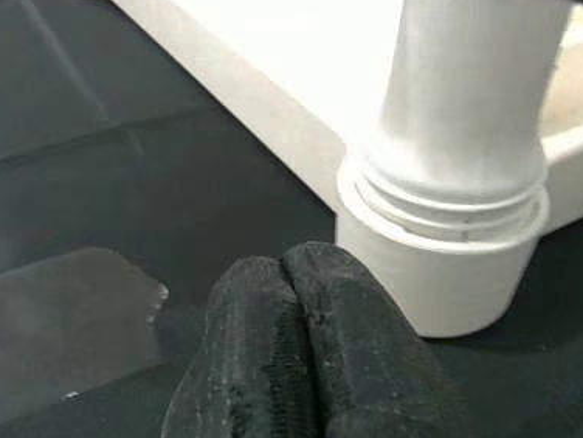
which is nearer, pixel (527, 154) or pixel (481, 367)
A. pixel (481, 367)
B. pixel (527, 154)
B.

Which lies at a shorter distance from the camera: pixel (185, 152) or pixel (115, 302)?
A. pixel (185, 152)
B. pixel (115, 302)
B.

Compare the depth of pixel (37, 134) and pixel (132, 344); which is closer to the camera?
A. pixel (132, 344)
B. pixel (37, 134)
A.

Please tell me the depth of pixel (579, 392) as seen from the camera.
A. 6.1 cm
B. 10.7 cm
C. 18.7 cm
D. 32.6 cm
C.

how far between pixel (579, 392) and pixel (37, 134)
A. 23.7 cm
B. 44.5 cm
A.

